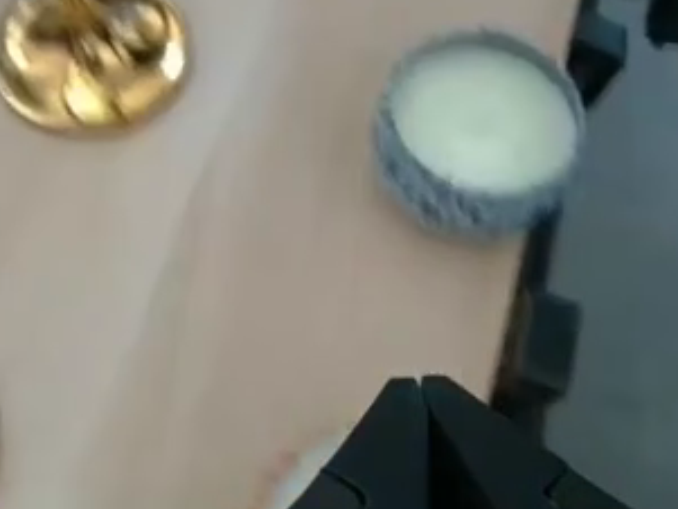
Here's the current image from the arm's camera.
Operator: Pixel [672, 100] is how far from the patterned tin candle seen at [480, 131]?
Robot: 1.416 m
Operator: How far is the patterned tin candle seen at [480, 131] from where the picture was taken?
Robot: 0.225 m
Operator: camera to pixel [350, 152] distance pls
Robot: 0.245 m
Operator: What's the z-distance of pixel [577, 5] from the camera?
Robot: 0.279 m
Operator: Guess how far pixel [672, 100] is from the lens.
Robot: 1.466 m
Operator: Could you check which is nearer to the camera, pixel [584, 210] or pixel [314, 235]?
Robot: Pixel [314, 235]
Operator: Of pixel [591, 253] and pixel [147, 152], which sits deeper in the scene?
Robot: Pixel [591, 253]
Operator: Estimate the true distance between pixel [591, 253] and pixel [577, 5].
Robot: 1.107 m
